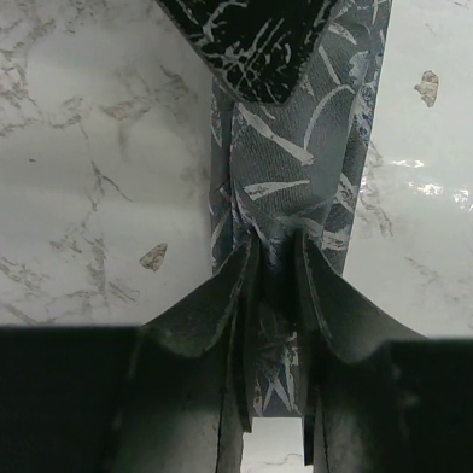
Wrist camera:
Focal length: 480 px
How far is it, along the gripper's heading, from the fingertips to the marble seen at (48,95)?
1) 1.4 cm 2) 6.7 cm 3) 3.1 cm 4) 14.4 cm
3)
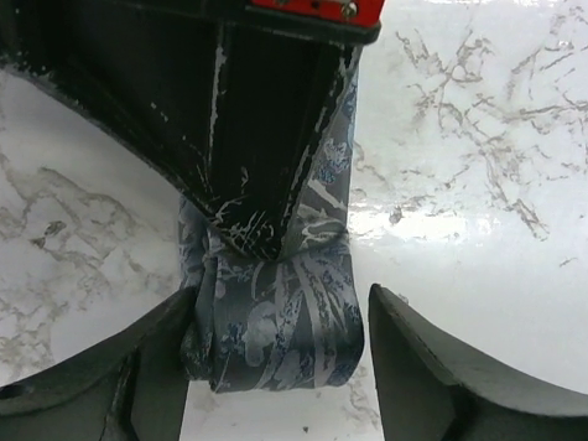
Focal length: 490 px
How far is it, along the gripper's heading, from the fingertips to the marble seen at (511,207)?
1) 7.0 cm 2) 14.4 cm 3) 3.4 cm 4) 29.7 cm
3)
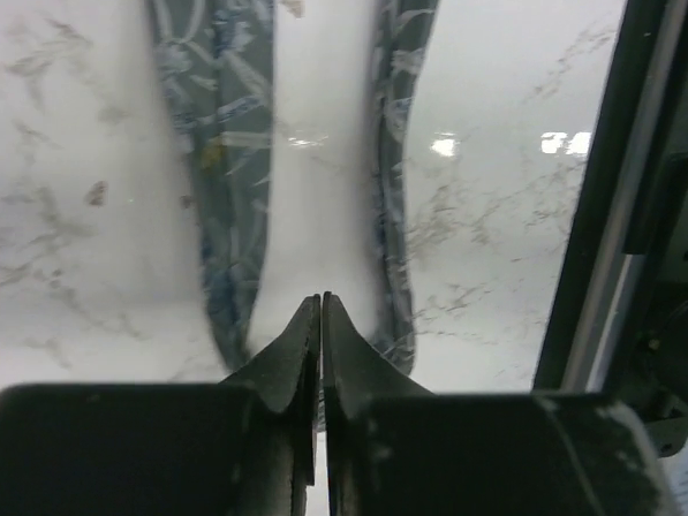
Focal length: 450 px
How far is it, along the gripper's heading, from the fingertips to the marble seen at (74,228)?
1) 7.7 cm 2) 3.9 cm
2)
